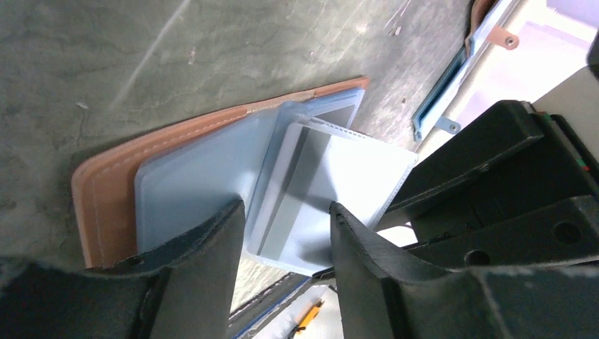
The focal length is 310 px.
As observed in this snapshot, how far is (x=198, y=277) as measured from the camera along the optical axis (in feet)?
0.27

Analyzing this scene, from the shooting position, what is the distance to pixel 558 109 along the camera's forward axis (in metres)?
0.13

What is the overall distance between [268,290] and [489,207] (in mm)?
241

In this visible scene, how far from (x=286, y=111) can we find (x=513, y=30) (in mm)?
523

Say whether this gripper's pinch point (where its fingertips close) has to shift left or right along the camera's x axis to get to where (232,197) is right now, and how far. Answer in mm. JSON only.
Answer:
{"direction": "left", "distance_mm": 23}

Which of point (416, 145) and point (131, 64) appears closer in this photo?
point (131, 64)

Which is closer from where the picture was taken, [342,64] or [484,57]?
[342,64]

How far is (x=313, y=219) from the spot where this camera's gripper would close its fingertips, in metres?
0.01

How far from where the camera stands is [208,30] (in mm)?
82

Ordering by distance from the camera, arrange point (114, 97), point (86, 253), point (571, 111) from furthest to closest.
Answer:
point (571, 111)
point (86, 253)
point (114, 97)

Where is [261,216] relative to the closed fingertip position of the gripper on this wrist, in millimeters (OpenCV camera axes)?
(-13, 5, 2)

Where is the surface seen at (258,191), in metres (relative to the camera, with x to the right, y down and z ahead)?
(-0.019, 0.009, 0.144)

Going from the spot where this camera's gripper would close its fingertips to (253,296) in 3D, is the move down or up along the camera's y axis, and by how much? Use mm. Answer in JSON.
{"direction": "down", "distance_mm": 101}

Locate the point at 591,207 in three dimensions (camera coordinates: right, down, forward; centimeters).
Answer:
(10.4, 1.3, 10.7)

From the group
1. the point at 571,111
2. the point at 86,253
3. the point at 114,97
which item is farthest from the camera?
the point at 571,111

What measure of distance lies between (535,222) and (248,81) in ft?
0.40

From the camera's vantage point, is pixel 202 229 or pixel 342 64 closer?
pixel 202 229

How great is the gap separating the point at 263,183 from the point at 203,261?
0.06 m

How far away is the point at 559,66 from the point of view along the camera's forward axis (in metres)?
0.64

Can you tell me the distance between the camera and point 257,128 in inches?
4.79

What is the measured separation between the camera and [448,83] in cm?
38.0

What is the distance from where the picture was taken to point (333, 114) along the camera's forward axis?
0.530ft

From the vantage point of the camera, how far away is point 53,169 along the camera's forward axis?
7.2cm

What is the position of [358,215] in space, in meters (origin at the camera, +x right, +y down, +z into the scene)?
(0.029, 0.021, 0.147)

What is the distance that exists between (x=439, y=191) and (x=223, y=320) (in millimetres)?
112

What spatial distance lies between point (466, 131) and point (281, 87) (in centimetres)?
8.8

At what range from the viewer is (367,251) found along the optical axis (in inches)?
3.36
